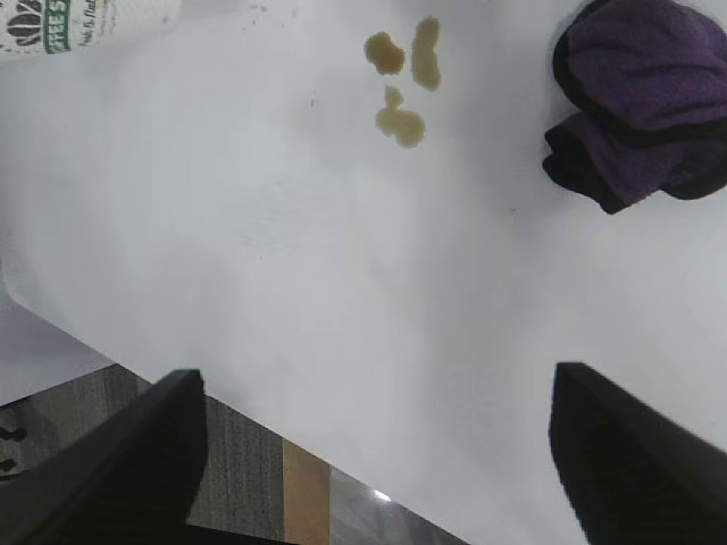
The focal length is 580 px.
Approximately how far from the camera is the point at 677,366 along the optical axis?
0.288 metres

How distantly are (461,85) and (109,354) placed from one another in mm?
481

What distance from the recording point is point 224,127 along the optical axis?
448 millimetres

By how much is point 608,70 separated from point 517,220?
99 millimetres

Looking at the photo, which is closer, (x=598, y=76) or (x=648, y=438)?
(x=648, y=438)

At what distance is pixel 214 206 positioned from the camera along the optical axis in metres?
0.472

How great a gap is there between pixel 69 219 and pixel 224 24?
309mm

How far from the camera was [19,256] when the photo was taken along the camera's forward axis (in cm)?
70.4

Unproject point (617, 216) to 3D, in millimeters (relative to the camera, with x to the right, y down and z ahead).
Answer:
(124, -21, 290)

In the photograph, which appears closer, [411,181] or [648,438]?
[648,438]

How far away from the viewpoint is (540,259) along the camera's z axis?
318mm

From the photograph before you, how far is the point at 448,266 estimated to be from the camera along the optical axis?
1.160 feet

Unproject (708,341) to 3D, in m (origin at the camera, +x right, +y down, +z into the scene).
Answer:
(0.161, 0.039, 0.278)

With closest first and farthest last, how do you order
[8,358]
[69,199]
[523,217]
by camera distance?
[523,217], [69,199], [8,358]

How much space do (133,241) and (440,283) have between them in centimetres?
32.8

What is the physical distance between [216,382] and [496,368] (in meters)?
0.275

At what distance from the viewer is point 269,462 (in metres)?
1.867

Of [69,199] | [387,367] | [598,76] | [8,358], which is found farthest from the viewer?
[8,358]

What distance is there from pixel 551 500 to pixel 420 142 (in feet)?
0.733

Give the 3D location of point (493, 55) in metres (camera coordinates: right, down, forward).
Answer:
(0.067, -0.108, 0.310)

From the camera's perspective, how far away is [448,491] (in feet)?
1.263

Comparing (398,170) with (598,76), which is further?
(398,170)

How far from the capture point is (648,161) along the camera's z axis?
0.798 feet
